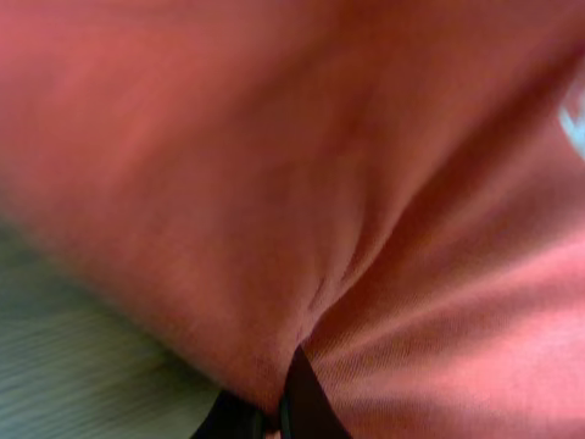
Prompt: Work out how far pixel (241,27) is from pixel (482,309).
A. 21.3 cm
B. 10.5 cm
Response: B.

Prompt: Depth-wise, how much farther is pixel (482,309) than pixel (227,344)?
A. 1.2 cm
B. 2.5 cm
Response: B.

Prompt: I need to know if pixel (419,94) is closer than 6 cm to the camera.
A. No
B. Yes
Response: A.

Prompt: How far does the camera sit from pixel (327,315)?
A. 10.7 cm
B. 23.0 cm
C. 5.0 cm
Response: A.

